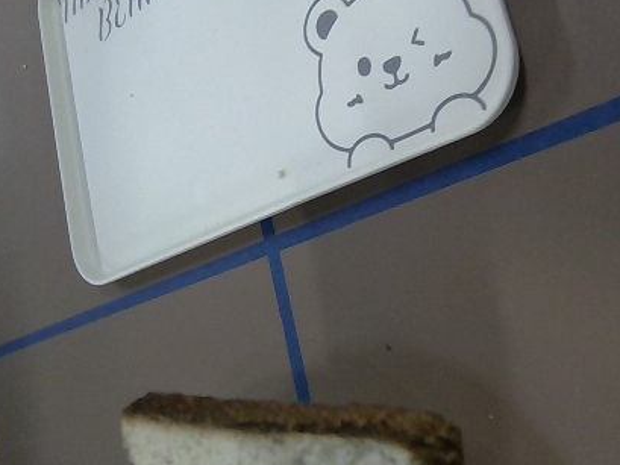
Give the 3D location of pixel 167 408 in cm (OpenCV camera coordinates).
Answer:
(-3.8, 4.8, 19.6)

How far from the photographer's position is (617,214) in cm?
29.0

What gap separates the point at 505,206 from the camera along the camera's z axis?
32.4 cm

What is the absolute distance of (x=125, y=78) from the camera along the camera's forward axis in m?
0.525

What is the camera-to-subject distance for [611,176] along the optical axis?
0.954 feet

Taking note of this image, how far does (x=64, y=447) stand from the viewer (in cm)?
58.2

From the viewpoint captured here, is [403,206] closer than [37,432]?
Yes

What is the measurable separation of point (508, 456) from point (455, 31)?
20.5 centimetres

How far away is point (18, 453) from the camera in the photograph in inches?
24.92

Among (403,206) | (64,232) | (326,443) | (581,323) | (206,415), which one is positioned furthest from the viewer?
(64,232)

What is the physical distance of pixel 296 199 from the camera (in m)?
0.398

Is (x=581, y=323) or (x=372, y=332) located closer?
(x=581, y=323)

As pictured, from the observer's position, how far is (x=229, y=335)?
45.2 centimetres

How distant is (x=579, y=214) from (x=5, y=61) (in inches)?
21.70

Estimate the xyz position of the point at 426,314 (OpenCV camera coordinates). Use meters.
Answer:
(0.059, 0.041, 0.354)

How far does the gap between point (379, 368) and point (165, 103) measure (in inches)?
9.60

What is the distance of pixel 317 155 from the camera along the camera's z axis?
399mm

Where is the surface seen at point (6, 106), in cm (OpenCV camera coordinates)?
(-27.4, -11.5, 65.0)

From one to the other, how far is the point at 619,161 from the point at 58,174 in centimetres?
45.5

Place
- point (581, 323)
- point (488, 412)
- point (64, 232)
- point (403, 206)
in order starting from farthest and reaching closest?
point (64, 232) > point (403, 206) > point (488, 412) > point (581, 323)

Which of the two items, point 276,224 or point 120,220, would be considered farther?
point 120,220

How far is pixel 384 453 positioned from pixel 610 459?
19.2 cm

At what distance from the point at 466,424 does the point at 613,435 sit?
71 mm
